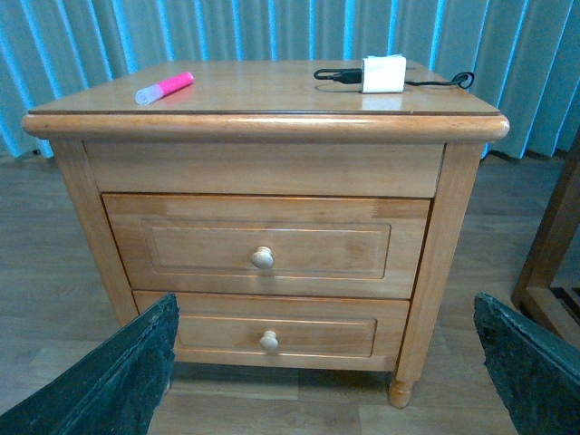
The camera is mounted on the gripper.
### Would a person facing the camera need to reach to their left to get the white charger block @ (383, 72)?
Yes.

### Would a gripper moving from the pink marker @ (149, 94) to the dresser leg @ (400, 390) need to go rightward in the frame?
Yes.

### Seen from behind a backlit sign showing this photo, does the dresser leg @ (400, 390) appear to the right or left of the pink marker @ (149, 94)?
Left.

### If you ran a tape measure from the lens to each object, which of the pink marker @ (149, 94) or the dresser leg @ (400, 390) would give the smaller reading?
The pink marker.

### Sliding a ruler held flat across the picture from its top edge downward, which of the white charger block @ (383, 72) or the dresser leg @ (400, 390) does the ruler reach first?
The white charger block.

